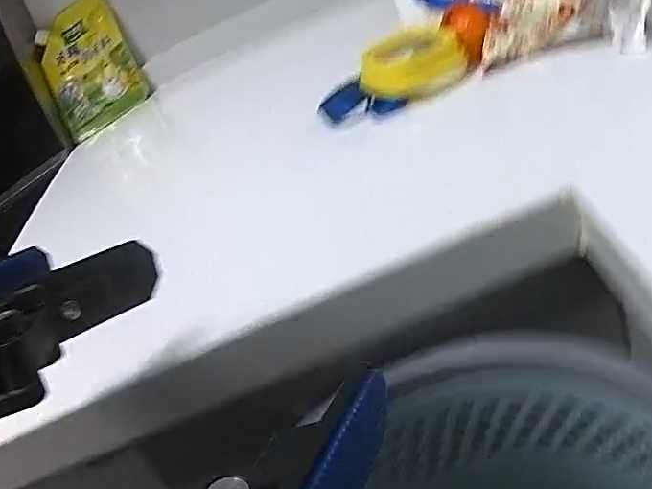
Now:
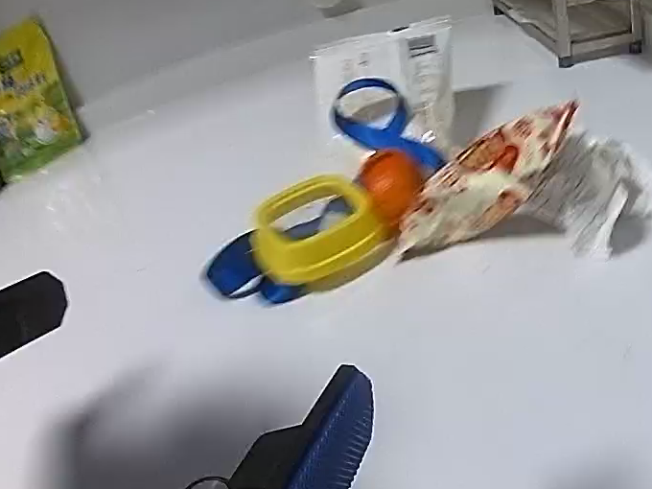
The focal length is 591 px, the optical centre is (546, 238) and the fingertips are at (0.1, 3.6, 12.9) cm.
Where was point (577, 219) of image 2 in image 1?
[618, 21]
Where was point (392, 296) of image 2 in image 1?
[481, 98]
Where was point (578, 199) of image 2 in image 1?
[617, 4]
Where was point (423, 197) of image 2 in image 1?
[499, 19]
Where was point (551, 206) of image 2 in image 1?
[598, 14]
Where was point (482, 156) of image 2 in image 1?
out of view
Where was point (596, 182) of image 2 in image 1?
out of view
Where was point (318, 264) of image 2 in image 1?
[419, 73]
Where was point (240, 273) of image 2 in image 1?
[350, 100]
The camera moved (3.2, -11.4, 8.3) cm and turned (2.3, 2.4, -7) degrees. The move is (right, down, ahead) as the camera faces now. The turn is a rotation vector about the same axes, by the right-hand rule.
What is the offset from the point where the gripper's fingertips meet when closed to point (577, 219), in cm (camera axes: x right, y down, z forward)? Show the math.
In image 1: (618, 21)
Lens distortion: too large to triangulate
Depth ≈ 29.4 cm
Right of the camera = (x - centre x) * depth / focal length = (577 - 546) * 29.4 / 591 = 1.5 cm
Down from the camera = (y - centre y) * depth / focal length = (219 - 238) * 29.4 / 591 = -0.9 cm
Offset = (right, down, depth) - fingertips = (1.5, -0.9, 29.4) - (0.1, 3.6, 12.9) = (1.4, -4.5, 16.5) cm
Is that point where the fingertips would close? no
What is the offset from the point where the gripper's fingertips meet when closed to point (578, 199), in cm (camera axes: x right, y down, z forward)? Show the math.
In image 1: (617, 4)
Lens distortion: too large to triangulate
Depth ≈ 28.7 cm
Right of the camera = (x - centre x) * depth / focal length = (578 - 546) * 28.7 / 591 = 1.6 cm
Down from the camera = (y - centre y) * depth / focal length = (199 - 238) * 28.7 / 591 = -1.9 cm
Offset = (right, down, depth) - fingertips = (1.6, -1.9, 28.7) - (0.1, 3.6, 12.9) = (1.5, -5.5, 15.8) cm
Is that point where the fingertips would close? no
